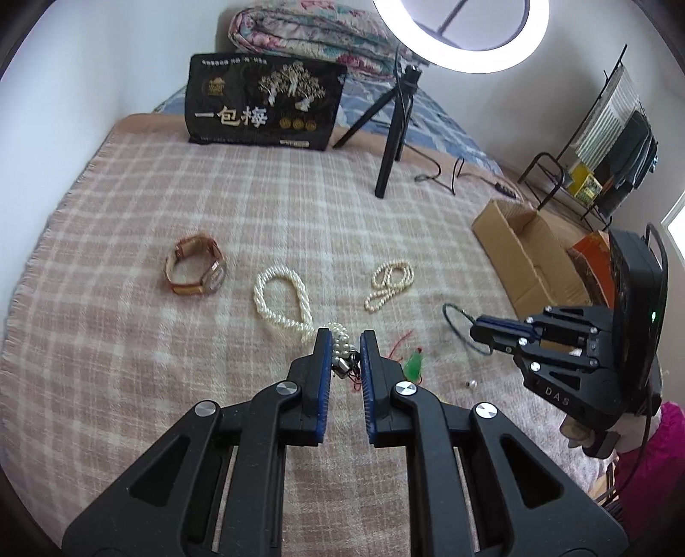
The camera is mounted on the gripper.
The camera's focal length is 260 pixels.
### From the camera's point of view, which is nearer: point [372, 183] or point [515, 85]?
Point [372, 183].

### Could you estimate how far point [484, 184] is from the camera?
About 53.9cm.

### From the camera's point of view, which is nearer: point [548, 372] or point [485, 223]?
Point [548, 372].

